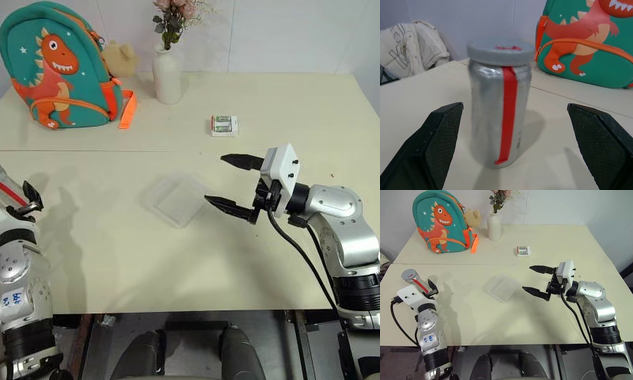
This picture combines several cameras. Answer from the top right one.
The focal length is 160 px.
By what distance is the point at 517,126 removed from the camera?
130 millimetres

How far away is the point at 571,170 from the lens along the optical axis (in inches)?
5.84

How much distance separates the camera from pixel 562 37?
1.192 feet

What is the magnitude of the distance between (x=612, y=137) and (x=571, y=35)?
339mm

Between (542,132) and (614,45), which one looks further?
(614,45)

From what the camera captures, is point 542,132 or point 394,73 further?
point 394,73

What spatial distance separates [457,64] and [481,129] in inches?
11.92

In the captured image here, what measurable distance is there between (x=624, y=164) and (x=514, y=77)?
0.073 meters

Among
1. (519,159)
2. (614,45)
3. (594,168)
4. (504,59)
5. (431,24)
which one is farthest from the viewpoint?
(431,24)

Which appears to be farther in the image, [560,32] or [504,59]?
[560,32]

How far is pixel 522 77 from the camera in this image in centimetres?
10.9

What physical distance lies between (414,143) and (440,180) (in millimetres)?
21

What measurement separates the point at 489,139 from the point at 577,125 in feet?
0.239

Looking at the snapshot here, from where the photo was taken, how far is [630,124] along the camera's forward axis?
0.729ft

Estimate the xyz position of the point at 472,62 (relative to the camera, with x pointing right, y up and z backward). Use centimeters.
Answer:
(-2.5, 2.4, -11.4)

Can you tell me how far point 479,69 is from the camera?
108 millimetres

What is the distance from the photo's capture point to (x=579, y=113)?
91mm

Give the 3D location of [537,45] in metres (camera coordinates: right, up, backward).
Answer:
(0.084, 0.136, -0.423)

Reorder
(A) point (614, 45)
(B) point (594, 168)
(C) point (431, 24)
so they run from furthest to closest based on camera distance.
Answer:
(C) point (431, 24) > (A) point (614, 45) > (B) point (594, 168)

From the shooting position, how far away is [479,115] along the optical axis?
0.411ft

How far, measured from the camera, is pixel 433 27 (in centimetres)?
80.5

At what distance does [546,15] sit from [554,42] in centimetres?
7.8

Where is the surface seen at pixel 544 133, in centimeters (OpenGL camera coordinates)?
(4.6, -4.8, -19.1)
